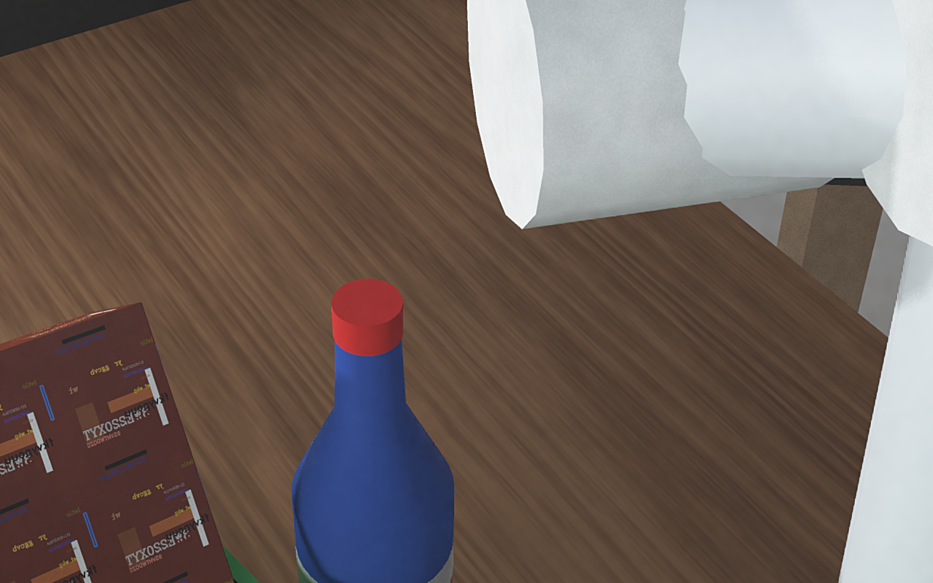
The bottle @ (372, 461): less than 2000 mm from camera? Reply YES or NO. YES
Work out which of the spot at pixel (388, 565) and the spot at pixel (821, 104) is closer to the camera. Comparing how far the spot at pixel (388, 565) and the spot at pixel (821, 104) are from the camera, the nearer is the spot at pixel (821, 104).
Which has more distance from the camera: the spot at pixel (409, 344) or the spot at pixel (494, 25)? Between the spot at pixel (494, 25) and the spot at pixel (409, 344), the more distant from the lens is the spot at pixel (409, 344).
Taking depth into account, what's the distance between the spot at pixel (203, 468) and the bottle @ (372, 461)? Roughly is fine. Taking depth into account, the spot at pixel (203, 468) and the bottle @ (372, 461) are 325 mm apart.
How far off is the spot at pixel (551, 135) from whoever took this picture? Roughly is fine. The spot at pixel (551, 135) lies at roughly 540 mm from the camera.
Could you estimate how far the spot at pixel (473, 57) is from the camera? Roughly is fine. From where the picture was taken, the spot at pixel (473, 57) is about 629 mm away.
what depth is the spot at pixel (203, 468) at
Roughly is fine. Seen from the camera, the spot at pixel (203, 468) lies at a depth of 998 mm.
